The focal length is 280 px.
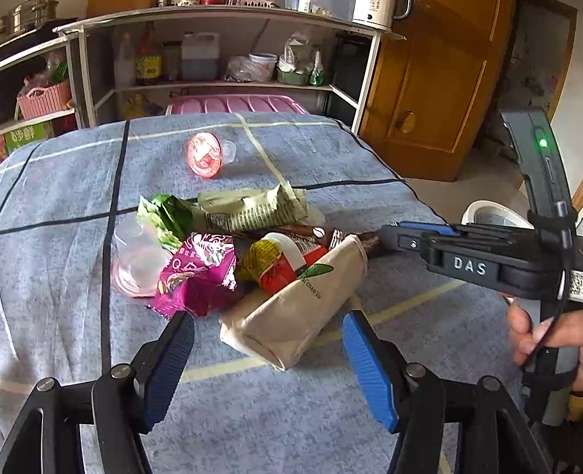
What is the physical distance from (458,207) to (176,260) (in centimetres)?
160.8

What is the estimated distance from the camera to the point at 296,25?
0.89 meters

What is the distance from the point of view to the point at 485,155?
2297mm

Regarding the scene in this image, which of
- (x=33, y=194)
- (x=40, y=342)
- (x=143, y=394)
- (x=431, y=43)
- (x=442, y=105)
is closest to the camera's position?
(x=143, y=394)

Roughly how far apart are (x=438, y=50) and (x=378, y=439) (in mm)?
1435

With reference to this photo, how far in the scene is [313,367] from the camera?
15.3cm

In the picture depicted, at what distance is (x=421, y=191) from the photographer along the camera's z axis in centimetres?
139.8

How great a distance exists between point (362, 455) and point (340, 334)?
0.263 feet

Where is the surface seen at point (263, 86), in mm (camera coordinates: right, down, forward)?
(-114, -668, 1104)

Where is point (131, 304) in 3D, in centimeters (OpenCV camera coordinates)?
(-10.5, 4.5, 15.8)

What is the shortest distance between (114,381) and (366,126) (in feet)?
4.39

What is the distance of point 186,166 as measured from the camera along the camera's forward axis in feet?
0.92

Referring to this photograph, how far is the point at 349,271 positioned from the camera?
0.16m

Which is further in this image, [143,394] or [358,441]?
[358,441]

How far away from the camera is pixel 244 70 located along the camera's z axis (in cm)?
100.9

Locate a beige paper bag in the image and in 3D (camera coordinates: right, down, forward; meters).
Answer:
[296, 310], at (0.003, 0.037, 0.137)

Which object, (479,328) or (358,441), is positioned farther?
(479,328)

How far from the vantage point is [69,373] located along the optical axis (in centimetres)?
11.3
